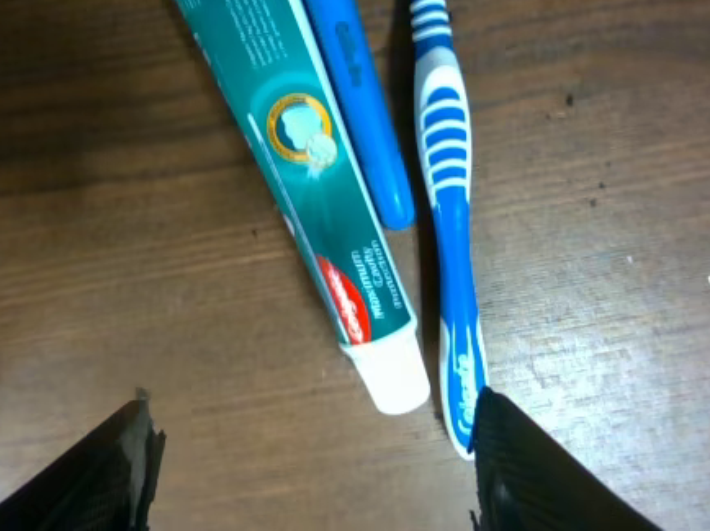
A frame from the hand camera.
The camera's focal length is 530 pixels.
### how far forward along the tool axis is the toothbrush near x=439, y=92 relative to the finger tips
A rough figure will do.
2 inches.

### How far above or below the gripper's pointing line is the toothbrush near x=439, y=92 in the wrist camera image? A rough figure will do.
2 inches up.

### Checking alignment with the toothbrush near x=439, y=92: does the arm go left or right?
Right.

